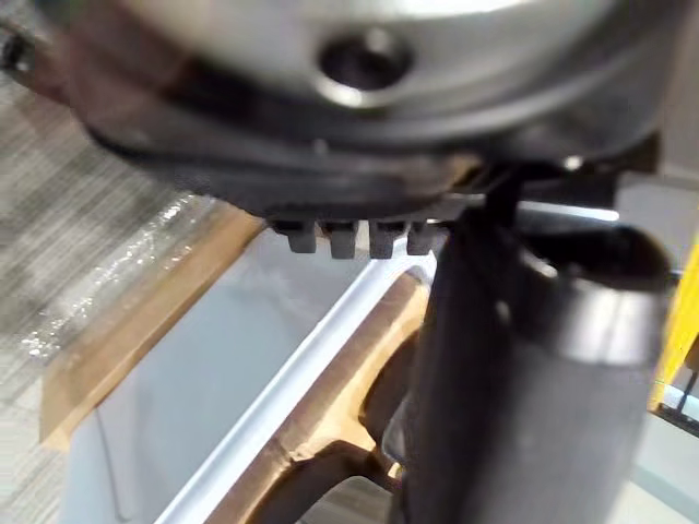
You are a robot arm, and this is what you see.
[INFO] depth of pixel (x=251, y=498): 0.342 m.
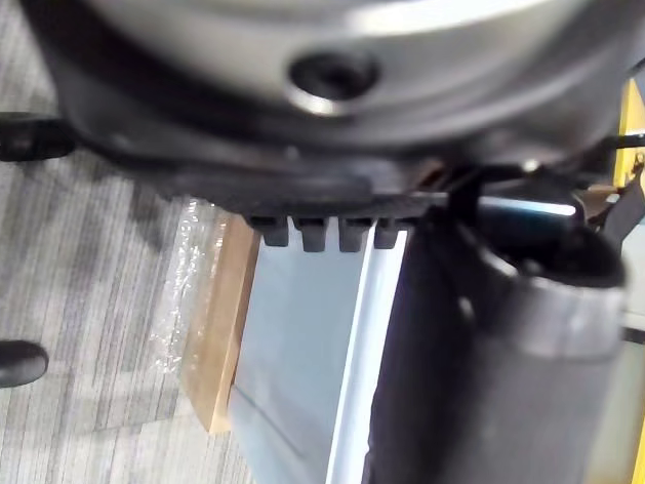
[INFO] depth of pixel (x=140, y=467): 0.669 m.
